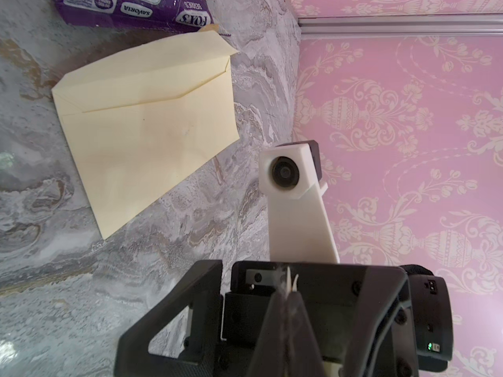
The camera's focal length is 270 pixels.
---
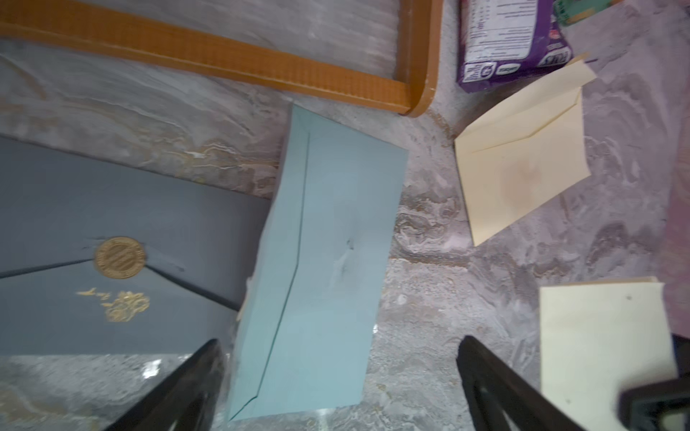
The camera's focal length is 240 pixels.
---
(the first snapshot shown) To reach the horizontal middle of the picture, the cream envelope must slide right.
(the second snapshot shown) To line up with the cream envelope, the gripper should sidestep right.
